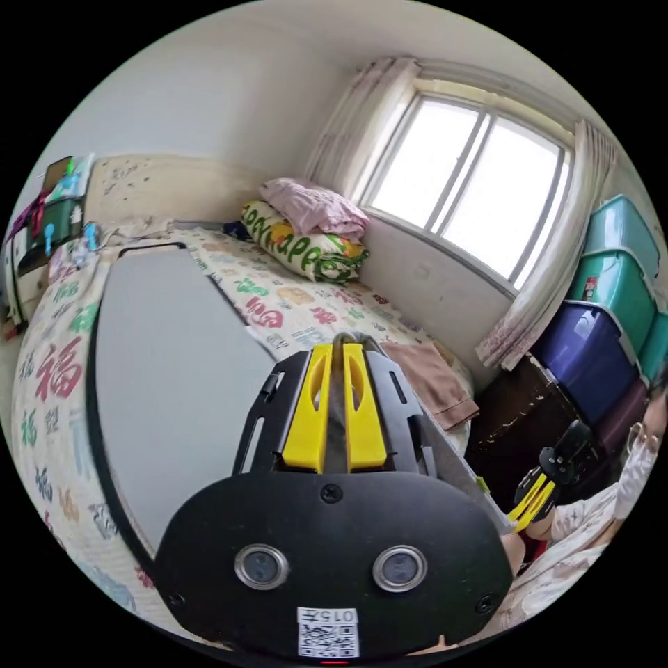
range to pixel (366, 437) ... 2.6 inches.
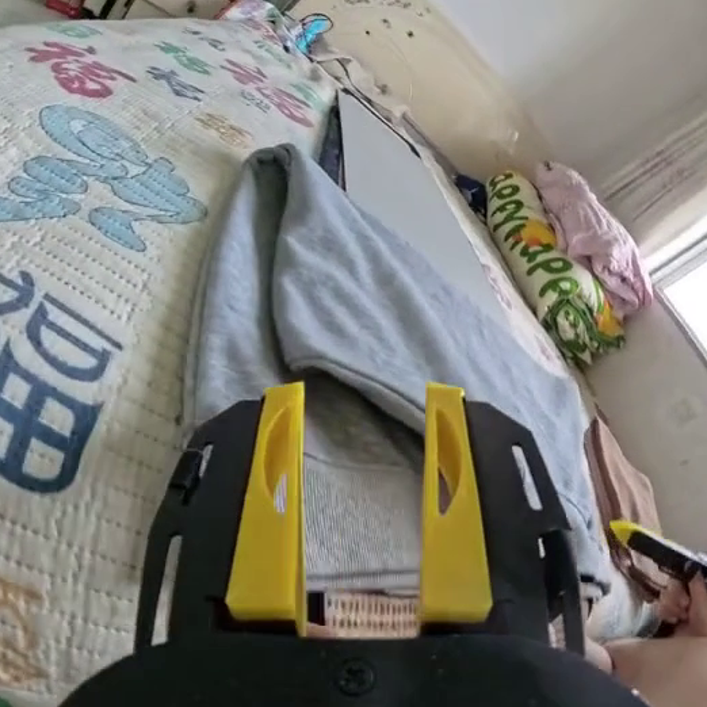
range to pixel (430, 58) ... 65.5 inches.
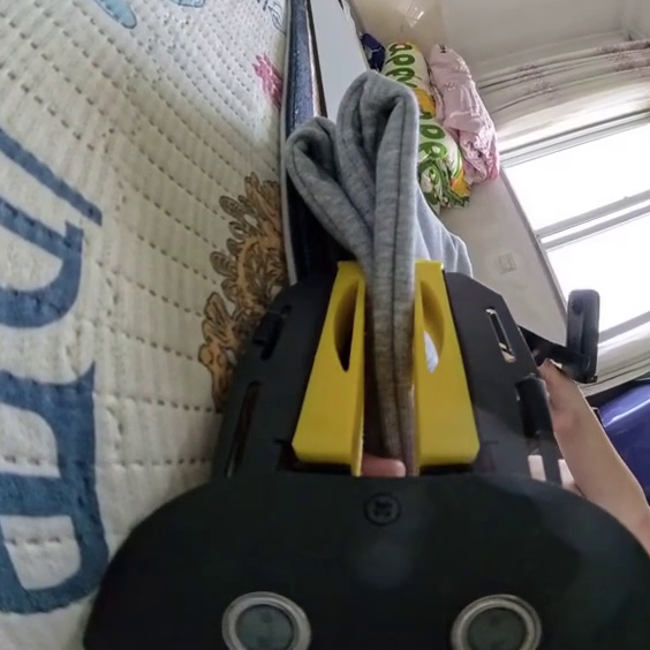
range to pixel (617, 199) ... 54.7 inches.
